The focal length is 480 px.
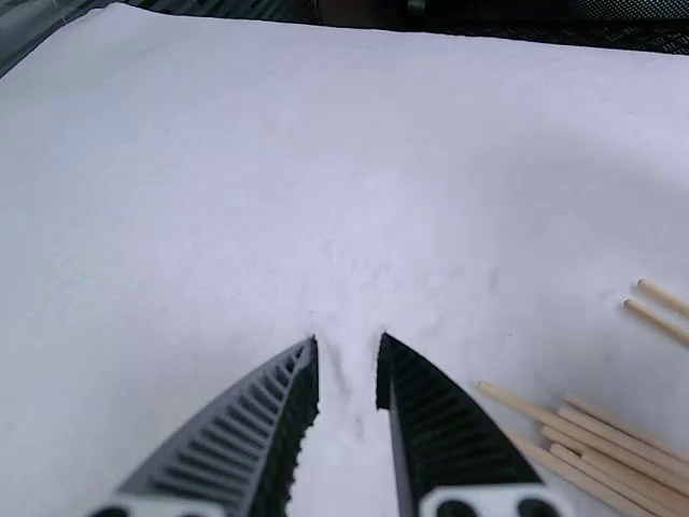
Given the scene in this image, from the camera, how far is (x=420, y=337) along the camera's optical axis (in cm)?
24.4

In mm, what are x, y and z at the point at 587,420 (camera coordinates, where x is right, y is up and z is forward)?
(104, -69, 210)

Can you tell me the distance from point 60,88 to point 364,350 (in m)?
0.377

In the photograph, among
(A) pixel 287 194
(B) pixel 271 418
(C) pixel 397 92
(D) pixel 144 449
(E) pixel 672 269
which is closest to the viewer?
(B) pixel 271 418

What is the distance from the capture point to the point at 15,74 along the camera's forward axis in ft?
1.495

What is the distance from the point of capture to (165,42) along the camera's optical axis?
0.473 m

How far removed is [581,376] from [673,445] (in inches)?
1.69

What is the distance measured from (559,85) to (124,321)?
0.345 meters

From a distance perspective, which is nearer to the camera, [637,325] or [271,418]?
[271,418]

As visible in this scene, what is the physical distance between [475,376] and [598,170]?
0.168 meters

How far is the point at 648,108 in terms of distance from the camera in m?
0.344

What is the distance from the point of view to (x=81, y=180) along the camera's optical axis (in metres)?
0.347

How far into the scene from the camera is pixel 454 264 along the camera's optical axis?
0.890ft

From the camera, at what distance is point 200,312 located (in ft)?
0.872

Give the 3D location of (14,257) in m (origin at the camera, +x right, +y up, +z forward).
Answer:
(-0.206, 0.001, 0.305)

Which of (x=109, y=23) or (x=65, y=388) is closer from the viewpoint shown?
(x=65, y=388)

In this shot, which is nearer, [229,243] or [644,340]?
[644,340]

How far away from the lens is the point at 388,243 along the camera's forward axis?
0.285 meters

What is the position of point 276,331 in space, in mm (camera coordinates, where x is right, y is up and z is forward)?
(-36, -37, 254)

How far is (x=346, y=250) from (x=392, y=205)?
0.150 feet

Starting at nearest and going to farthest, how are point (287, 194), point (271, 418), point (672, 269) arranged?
point (271, 418), point (672, 269), point (287, 194)

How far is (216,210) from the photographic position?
31.6cm

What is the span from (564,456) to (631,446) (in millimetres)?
28
